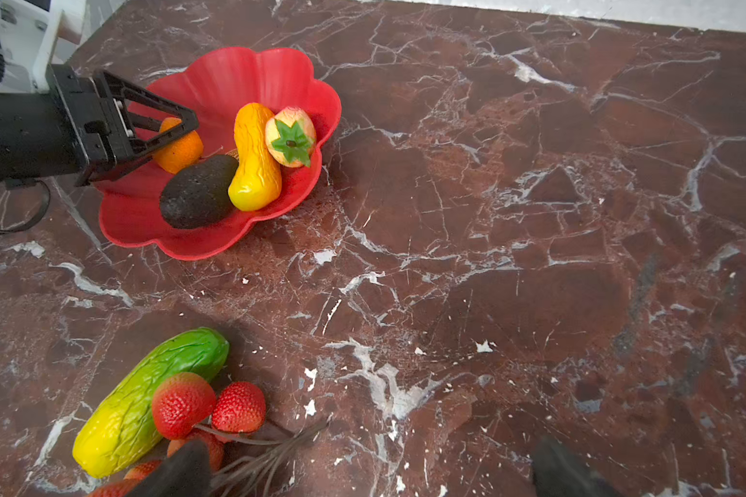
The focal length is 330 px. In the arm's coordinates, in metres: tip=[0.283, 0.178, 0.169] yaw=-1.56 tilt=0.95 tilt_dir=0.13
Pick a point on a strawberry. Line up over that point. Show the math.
Strawberry: at (183, 396)
Spot straight below the gripper: (402, 447)
Gap right in the image ~ -0.140 m
Gap up in the image ~ 0.030 m
Image right, in the arm's axes = (cos(yaw), sin(yaw)) = (cos(-1.56), sin(-1.56)) = (0.011, -1.000)
Image up, in the arm's axes = (-sin(yaw), cos(yaw)) = (1.000, 0.011)
Move = gap right * image right + gap up * image up = -0.140 * (0.011, -1.000) + 0.030 * (1.000, 0.011) = (0.028, 0.140) m
Target = tip + move = (0.283, 0.178) + (0.028, 0.140) = (0.311, 0.318) m
Distance to move = sqrt(0.028**2 + 0.140**2) = 0.143 m
Already lined up (within 0.02 m)? 0.143 >= 0.02, so no
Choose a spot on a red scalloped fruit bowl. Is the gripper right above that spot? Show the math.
Red scalloped fruit bowl: at (235, 77)
Spot straight below the gripper: (402, 447)
Gap right in the image ~ -0.171 m
Gap up in the image ~ 0.360 m
Image right, in the arm's axes = (cos(yaw), sin(yaw)) = (cos(-1.56), sin(-1.56)) = (0.011, -1.000)
Image up, in the arm's axes = (-sin(yaw), cos(yaw)) = (1.000, 0.011)
Move = gap right * image right + gap up * image up = -0.171 * (0.011, -1.000) + 0.360 * (1.000, 0.011) = (0.358, 0.175) m
Target = tip + move = (0.283, 0.178) + (0.358, 0.175) = (0.641, 0.353) m
Distance to move = sqrt(0.358**2 + 0.175**2) = 0.398 m
Lined up (within 0.02 m)? 0.398 >= 0.02, so no
